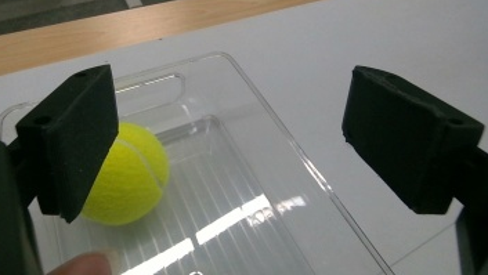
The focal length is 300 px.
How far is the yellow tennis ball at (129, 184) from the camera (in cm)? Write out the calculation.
Actual size ≈ 6.1 cm
Endpoints: (112, 225), (151, 133)
Apparent size = sqrt((151 - 112)^2 + (225 - 133)^2) = 100 px
Depth = focal length * actual size / apparent size = 300 * 6.1 / 100 = 18.3 cm
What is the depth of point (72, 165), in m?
0.075
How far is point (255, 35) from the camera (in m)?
0.370
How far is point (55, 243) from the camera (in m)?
0.194
